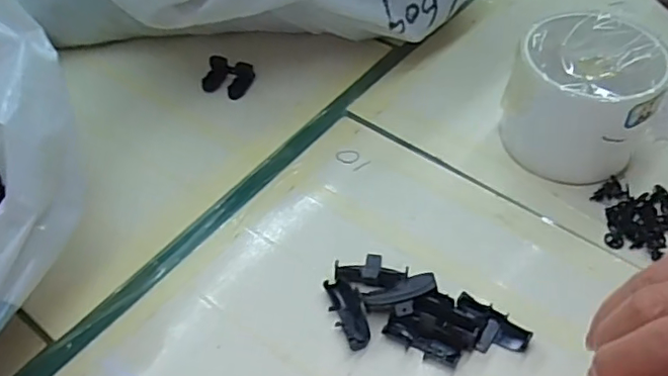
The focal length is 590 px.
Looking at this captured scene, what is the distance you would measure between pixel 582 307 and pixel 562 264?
0.03 meters

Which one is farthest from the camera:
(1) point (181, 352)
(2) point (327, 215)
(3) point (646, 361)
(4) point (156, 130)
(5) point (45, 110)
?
(4) point (156, 130)

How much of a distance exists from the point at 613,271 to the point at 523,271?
0.163 ft

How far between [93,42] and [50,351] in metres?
0.26

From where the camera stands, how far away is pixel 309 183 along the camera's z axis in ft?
1.25

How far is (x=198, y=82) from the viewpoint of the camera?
1.479 feet

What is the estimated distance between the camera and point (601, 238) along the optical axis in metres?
0.35

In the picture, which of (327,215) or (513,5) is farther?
(513,5)

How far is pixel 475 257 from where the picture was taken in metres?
0.34

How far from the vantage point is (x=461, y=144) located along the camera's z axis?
40.4 cm

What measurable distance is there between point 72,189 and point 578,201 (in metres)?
0.29

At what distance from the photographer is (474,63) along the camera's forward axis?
466mm

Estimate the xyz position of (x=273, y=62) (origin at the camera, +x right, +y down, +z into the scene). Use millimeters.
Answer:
(-47, -99, 460)

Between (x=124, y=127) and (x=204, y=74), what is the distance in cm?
7.4

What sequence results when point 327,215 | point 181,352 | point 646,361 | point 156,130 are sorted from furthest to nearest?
point 156,130
point 327,215
point 181,352
point 646,361

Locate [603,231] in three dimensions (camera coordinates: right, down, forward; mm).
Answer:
(162, 26, 352)

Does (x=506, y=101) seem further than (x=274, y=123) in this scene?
No

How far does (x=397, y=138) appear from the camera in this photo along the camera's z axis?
41.2 cm

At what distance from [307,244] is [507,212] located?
0.13 metres

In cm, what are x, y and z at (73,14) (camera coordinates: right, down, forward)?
(-20.0, -13.3, 45.0)

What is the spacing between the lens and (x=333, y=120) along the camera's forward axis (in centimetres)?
42.3

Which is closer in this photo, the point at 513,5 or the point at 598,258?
the point at 598,258

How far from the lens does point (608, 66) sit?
35.1 centimetres
